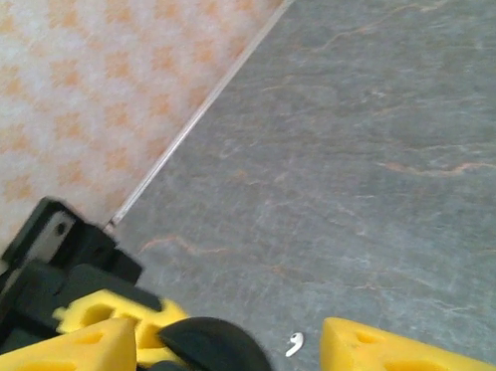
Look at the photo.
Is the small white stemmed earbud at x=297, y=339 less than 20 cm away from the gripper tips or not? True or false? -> false
